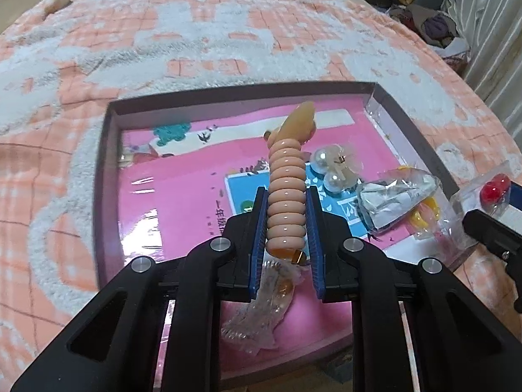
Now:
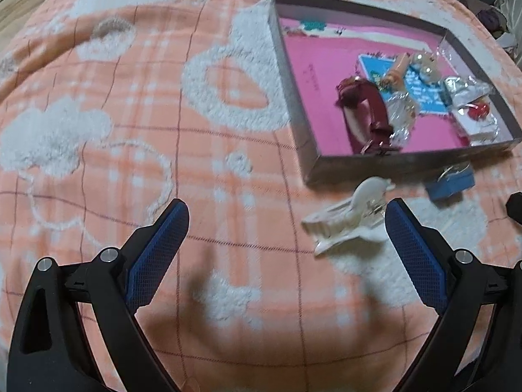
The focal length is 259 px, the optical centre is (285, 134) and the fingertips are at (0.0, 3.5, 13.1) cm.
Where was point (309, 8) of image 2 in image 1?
[166, 110]
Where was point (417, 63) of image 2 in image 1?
[321, 165]
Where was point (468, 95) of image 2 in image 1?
[398, 208]
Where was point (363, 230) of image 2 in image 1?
out of view
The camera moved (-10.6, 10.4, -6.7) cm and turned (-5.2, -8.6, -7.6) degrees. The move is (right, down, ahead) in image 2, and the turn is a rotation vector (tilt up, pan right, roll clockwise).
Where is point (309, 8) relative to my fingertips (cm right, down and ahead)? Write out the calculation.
Same point in image 1: (166, 110)
Lens distortion: too large to triangulate
Depth ≈ 30.0 cm
Right of the camera ≈ 3.1 cm
Down from the camera ≈ -15.9 cm
Offset = (right, down, depth) - fingertips = (3.1, -15.9, 30.0) - (0.0, 3.5, 13.1) = (3.1, -19.4, 16.9) cm
If I closed now, would that point be between the fingertips? no
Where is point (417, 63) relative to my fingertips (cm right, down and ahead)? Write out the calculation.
Same point in image 1: (321, 165)
Lens distortion: too large to triangulate
Depth ≈ 28.5 cm
Right of the camera ≈ 16.6 cm
Down from the camera ≈ -8.9 cm
Offset = (right, down, depth) - fingertips = (16.6, -8.9, 28.5) - (0.0, 3.5, 13.1) = (16.6, -12.4, 15.4) cm
If I closed now, would that point be between the fingertips? no
